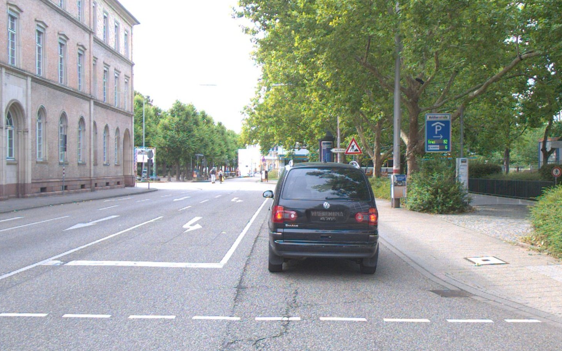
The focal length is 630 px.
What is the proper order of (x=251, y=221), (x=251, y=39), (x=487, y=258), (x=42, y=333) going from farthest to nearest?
(x=251, y=39)
(x=251, y=221)
(x=487, y=258)
(x=42, y=333)

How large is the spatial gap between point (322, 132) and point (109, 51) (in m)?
18.1

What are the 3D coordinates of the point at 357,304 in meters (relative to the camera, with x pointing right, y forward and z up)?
(0.96, 7.85, -1.54)

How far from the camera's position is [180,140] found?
252 ft

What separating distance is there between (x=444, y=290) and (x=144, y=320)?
433cm

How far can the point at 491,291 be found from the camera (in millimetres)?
8670

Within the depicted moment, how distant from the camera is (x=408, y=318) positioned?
7105 millimetres

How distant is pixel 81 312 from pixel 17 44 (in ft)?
89.1

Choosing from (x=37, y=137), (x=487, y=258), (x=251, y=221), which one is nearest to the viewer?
(x=487, y=258)

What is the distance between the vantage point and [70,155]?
125 feet

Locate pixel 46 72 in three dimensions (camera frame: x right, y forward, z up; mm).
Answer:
(-12603, 34409, 5311)

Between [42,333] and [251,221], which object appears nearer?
[42,333]

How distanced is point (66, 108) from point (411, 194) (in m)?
21.9

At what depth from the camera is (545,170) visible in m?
29.9

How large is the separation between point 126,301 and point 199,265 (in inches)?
117

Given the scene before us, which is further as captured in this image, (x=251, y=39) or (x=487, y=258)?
(x=251, y=39)

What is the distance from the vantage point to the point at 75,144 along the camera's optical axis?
128ft

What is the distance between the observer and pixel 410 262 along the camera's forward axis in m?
11.5

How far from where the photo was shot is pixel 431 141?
26.4m

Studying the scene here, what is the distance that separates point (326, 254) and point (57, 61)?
3098 cm

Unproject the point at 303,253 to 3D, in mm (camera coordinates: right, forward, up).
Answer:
(328, 9033, -1073)

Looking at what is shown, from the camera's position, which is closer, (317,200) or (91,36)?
(317,200)

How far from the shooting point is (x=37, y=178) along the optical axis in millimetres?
33051
